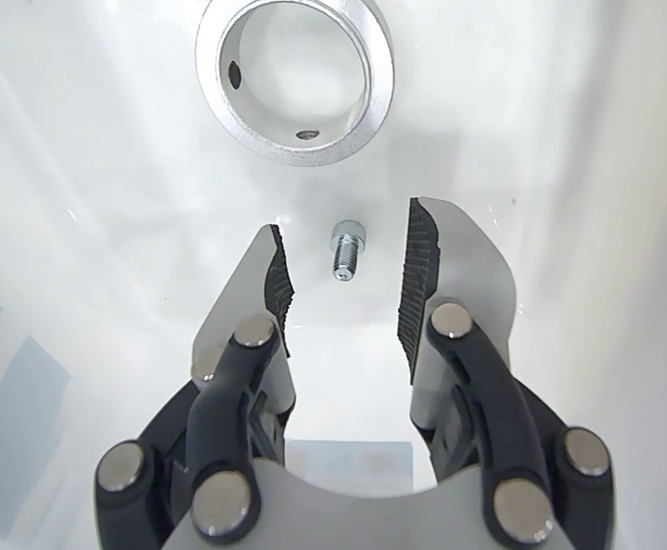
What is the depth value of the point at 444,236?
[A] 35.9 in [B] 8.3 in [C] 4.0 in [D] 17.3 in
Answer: [C]
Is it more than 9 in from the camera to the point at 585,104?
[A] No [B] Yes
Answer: [A]
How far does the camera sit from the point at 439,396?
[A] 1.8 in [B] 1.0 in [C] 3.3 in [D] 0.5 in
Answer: [C]
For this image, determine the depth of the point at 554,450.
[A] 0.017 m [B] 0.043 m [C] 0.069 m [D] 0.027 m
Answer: [C]
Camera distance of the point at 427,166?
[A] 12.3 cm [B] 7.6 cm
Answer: [A]
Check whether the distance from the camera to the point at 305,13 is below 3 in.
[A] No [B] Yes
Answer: [A]
